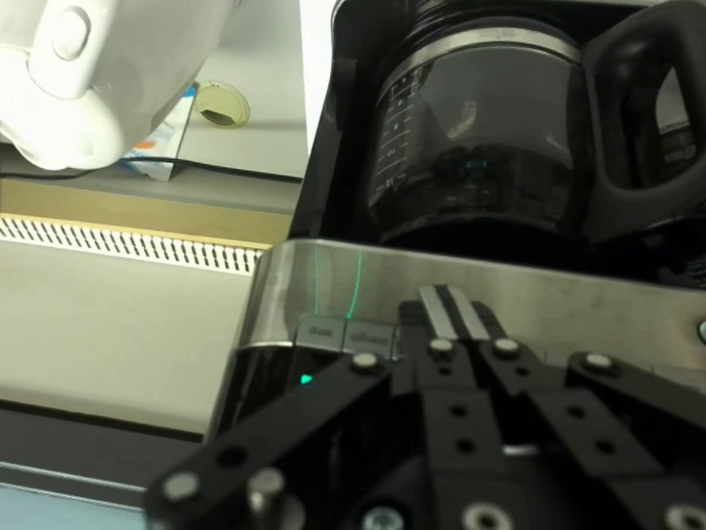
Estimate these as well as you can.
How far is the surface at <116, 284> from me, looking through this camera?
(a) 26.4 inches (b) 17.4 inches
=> a
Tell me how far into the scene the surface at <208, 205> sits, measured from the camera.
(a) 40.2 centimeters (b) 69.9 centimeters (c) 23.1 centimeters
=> b
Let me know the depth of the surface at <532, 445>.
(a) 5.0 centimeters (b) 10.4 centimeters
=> b
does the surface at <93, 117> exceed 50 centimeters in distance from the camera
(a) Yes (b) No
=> b
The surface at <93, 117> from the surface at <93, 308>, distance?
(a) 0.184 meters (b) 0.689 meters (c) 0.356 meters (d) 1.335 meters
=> c
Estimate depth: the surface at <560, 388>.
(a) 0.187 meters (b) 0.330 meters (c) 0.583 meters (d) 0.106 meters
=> d
